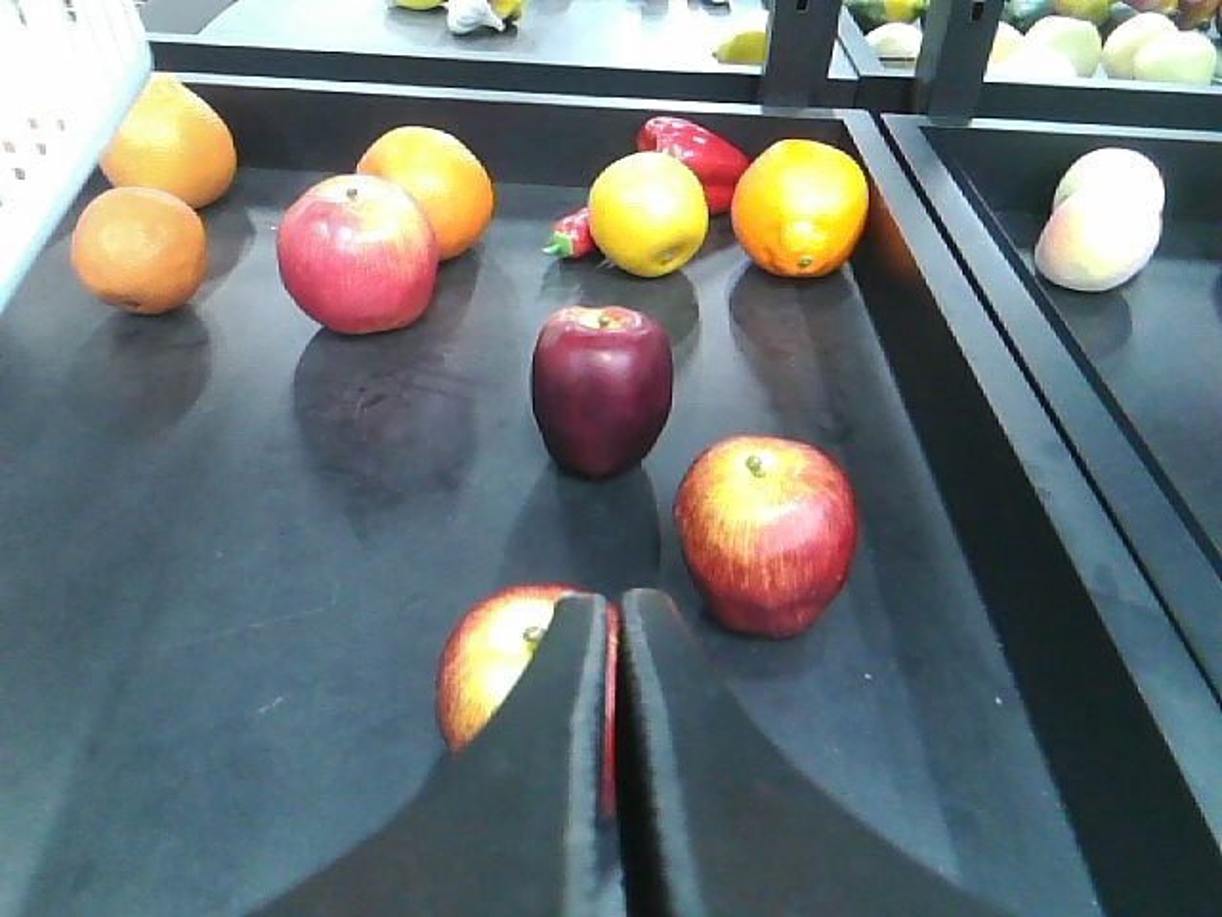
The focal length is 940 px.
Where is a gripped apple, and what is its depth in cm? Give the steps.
Location: (766, 507)
Endpoints: (765, 436), (765, 635)
Span in pixels = 635 - 436 = 199 px
Physical span ≈ 8.4 cm
Depth = focal length × physical span / span in pixels = 940 × 8.4 / 199 = 39.7 cm
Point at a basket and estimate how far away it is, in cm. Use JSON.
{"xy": [73, 56], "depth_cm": 45.0}
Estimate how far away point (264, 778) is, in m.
0.353
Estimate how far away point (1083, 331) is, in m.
0.642
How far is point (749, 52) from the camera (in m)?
1.022
